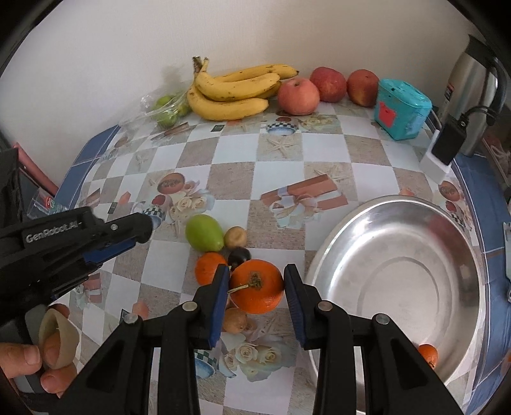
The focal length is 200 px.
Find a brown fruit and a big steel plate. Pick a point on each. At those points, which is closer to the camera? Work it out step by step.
Brown fruit: at (235, 237), depth ≈ 19.8 cm
Big steel plate: at (399, 271), depth ≈ 16.5 cm
Depths: 16.5 < 19.8
Closer to the camera: big steel plate
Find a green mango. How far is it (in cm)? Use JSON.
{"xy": [204, 233], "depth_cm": 19.4}
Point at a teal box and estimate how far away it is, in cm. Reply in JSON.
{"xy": [400, 109], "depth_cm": 19.4}
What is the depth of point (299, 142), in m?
0.27
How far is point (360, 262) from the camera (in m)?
0.18
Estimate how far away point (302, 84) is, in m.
0.26
